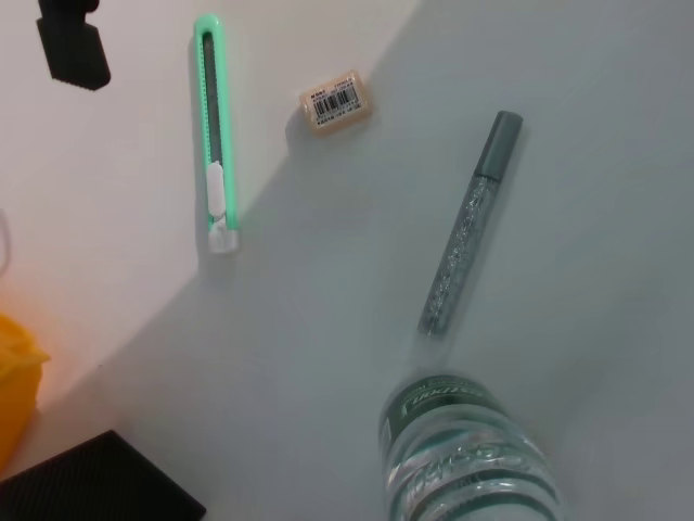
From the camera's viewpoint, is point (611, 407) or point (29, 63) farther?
point (29, 63)

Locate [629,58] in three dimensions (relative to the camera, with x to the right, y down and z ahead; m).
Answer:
(0.137, -0.097, 0.315)

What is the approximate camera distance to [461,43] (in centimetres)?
33.2

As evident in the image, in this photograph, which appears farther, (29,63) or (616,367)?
(29,63)

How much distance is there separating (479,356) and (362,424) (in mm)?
70

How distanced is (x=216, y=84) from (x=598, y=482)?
0.908ft

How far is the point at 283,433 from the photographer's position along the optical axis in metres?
0.35

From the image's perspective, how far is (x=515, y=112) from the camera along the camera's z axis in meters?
0.33

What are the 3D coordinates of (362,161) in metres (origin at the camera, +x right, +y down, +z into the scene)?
(0.012, -0.053, 0.343)

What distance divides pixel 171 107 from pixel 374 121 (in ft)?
0.37

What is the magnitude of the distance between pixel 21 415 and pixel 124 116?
17.4 cm

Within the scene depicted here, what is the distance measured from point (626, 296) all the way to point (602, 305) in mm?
11

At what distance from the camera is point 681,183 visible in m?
0.31

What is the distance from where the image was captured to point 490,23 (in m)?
0.33

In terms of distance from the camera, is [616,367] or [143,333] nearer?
[616,367]

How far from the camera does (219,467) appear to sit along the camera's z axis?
35.8cm

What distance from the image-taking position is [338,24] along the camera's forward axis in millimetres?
346

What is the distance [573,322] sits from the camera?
0.32 meters

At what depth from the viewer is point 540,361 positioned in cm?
32.2

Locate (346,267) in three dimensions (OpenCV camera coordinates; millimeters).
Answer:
(4, 2, 344)

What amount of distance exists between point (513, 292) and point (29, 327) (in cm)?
27.0
